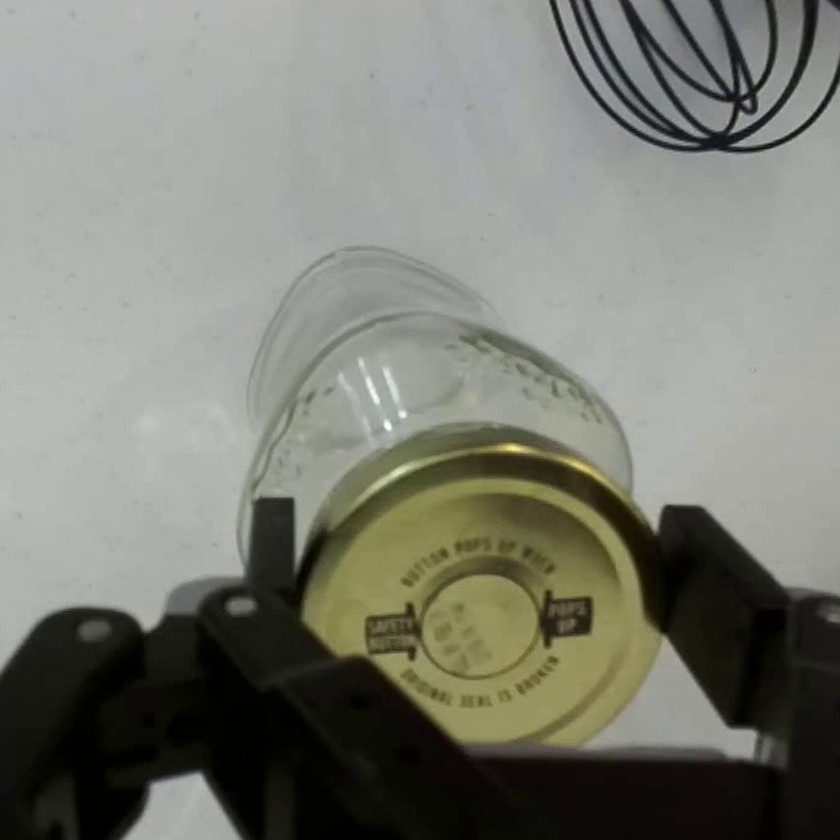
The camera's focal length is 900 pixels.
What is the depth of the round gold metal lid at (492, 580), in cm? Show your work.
Physical span ≈ 6.2 cm
Opposite edges: (348, 477), (638, 684)
Span in pixels = √((638 − 348)² + (684 − 477)²) = 356 px
Distance from the camera = focal length × physical span ÷ span in pixels = 900 × 6.2 ÷ 356 = 15.7 cm
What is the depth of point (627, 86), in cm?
29.6
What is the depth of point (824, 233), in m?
0.317
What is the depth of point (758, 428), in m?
0.340
